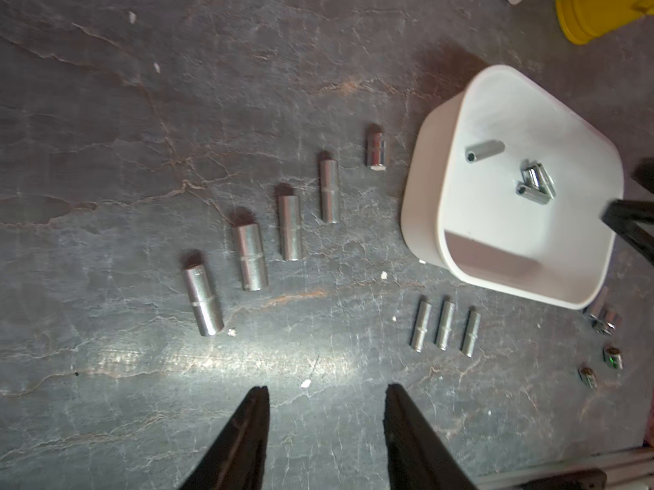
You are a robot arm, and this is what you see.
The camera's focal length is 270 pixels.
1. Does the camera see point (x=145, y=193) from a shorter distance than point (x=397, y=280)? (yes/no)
Yes.
